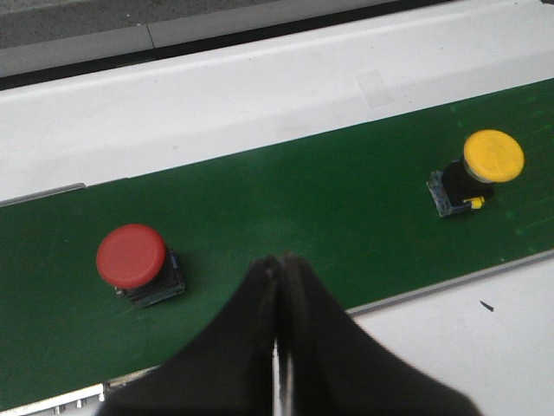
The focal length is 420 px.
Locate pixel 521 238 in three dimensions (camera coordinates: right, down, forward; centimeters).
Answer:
(18.8, 3.8, 33.0)

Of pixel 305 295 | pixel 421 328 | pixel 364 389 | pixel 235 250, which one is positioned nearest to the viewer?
pixel 364 389

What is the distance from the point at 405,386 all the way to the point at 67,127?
451mm

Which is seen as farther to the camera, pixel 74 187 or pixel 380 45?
pixel 380 45

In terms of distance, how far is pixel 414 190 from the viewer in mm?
345

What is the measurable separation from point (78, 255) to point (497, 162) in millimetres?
302

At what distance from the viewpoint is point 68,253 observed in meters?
0.32

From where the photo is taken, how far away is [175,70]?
1.550ft

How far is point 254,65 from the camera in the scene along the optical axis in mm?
479

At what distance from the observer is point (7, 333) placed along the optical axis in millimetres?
292

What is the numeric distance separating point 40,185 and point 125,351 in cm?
20.5

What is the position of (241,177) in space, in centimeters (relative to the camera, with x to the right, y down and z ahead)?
(-3.0, -0.9, 34.6)

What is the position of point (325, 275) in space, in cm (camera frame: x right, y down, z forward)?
(3.5, 6.4, 31.5)

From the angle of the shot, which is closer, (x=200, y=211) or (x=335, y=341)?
(x=335, y=341)

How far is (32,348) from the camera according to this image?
11.35 inches

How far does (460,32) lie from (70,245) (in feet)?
1.55

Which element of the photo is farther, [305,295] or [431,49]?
[431,49]

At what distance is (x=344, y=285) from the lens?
1.023 ft

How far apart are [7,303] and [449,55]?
1.612 feet

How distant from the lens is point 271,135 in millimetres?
441

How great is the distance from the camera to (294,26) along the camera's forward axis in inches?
19.67

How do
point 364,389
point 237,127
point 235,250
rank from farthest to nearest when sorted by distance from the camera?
point 237,127
point 235,250
point 364,389

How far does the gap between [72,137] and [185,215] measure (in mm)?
184
